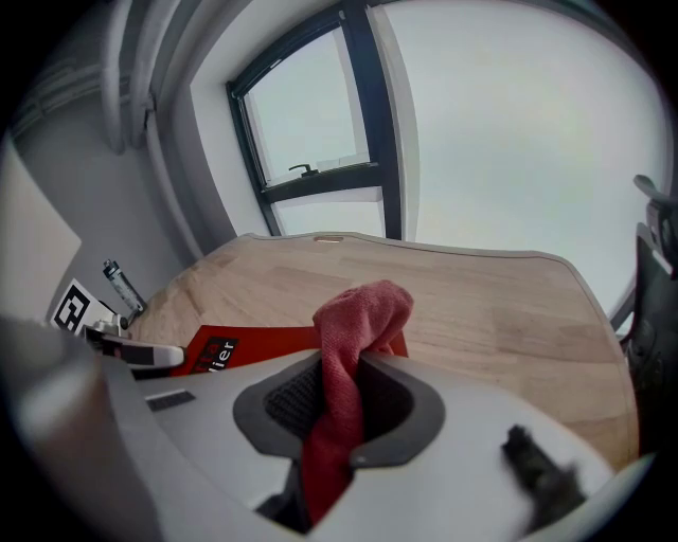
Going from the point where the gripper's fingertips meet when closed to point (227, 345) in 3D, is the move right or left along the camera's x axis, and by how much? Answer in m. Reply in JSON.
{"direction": "left", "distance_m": 0.117}

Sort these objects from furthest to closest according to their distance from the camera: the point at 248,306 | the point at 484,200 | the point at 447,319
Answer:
1. the point at 484,200
2. the point at 248,306
3. the point at 447,319

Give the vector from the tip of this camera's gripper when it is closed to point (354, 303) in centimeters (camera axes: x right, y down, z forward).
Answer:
(1.5, -3.1, -0.5)

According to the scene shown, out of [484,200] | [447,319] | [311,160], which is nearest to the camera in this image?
[447,319]

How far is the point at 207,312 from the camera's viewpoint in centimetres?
30.3

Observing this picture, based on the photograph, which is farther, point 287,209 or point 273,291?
point 287,209

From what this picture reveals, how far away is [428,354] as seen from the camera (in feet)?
0.52

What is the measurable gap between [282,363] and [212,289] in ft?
1.52

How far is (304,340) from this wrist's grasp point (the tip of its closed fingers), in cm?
4.3

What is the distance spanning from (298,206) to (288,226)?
21.7cm

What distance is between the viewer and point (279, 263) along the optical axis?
0.43 meters

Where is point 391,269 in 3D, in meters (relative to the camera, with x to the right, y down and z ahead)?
(0.097, 0.001, 0.305)

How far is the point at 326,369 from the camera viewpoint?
8.4 cm

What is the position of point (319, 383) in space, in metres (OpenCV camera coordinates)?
(-0.014, 0.071, 0.086)

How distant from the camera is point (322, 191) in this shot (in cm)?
81.0

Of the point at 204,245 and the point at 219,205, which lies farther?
the point at 204,245

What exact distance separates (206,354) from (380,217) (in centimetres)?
78.9

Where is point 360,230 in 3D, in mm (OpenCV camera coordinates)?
(105, -216, 875)

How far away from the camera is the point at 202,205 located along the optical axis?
102.4 cm

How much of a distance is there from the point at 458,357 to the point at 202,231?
1.84 m

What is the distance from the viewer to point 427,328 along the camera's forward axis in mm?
185

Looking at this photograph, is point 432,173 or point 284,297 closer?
point 284,297

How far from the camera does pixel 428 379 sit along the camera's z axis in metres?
0.06

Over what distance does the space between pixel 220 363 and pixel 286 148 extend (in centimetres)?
110.0

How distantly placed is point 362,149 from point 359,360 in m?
0.83

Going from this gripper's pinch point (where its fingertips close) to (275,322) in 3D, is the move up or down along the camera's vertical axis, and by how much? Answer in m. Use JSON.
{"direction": "down", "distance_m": 0.036}

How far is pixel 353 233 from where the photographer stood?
1.615 feet
